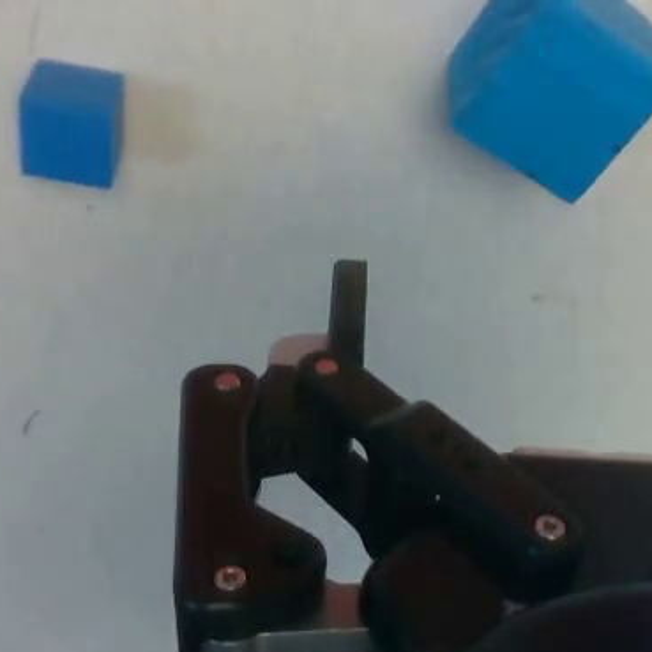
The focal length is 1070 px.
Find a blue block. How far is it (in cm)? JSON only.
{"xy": [69, 101], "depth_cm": 34.9}
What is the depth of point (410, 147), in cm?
38.7
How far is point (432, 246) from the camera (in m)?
0.413
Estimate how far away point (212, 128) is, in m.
0.381
